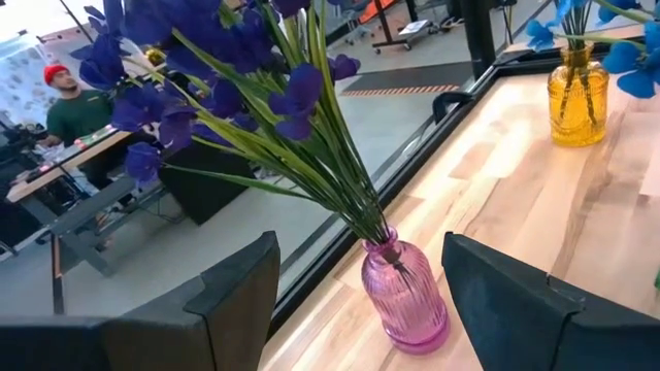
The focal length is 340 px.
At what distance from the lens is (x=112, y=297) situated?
2.238 m

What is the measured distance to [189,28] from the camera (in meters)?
0.132

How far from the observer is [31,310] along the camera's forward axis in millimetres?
2537

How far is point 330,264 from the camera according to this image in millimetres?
445

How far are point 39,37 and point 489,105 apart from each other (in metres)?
4.396

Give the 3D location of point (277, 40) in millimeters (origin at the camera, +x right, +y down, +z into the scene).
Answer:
(-25, -68, 153)

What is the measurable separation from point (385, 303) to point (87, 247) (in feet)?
9.408

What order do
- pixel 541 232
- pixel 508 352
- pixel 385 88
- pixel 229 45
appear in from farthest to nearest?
pixel 385 88 > pixel 541 232 > pixel 229 45 > pixel 508 352

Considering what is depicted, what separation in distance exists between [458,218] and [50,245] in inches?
174.99

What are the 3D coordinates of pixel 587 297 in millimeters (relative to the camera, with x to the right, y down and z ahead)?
(49, 21, 64)

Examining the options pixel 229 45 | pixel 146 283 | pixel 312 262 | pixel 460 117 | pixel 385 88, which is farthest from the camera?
pixel 385 88

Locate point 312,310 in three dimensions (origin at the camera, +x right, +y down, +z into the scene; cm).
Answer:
(-2.4, 14.8, 40.5)

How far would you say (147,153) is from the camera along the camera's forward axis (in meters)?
0.208

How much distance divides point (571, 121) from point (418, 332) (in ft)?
1.148

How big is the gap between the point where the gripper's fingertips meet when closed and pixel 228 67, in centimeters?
9.8

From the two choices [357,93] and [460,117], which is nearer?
[460,117]

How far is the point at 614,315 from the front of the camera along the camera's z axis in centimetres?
5.7

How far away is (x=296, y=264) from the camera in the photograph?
180.4 cm

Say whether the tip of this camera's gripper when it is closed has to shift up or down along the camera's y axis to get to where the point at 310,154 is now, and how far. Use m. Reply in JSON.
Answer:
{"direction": "up", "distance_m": 0.040}

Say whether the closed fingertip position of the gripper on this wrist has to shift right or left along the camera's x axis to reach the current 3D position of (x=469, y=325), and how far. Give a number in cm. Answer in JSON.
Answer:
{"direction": "right", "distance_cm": 2.7}

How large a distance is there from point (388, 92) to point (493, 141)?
2.805m

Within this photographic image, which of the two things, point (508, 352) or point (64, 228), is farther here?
point (64, 228)

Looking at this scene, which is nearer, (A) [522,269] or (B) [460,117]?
(A) [522,269]

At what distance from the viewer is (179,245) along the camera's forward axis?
2439 millimetres

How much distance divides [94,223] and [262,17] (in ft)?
10.251

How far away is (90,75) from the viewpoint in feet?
0.509

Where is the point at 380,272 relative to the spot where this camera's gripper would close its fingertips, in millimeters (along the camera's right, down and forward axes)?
(29, 51, 171)
